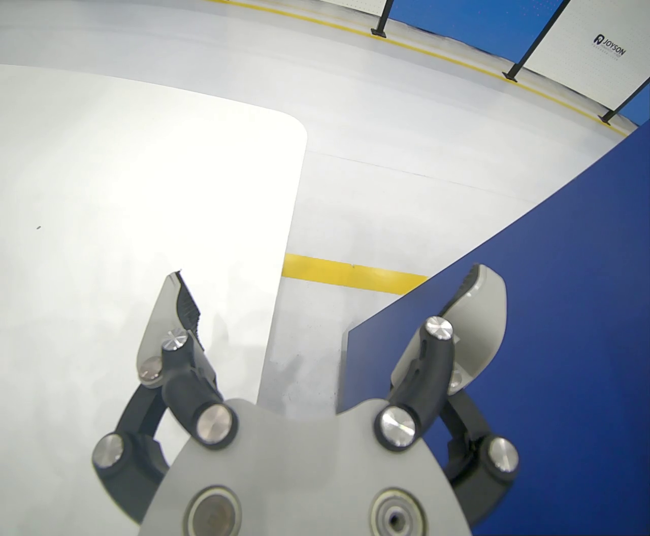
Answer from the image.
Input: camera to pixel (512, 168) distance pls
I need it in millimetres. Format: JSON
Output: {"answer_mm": 1472}
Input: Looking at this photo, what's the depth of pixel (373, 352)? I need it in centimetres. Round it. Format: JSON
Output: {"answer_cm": 54}
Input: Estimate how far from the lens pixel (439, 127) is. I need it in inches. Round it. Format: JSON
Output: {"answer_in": 60}
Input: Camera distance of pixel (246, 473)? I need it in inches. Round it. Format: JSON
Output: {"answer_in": 2}
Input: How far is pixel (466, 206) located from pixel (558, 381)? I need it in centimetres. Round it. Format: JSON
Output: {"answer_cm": 125}
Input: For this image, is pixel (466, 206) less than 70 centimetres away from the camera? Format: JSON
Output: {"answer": false}
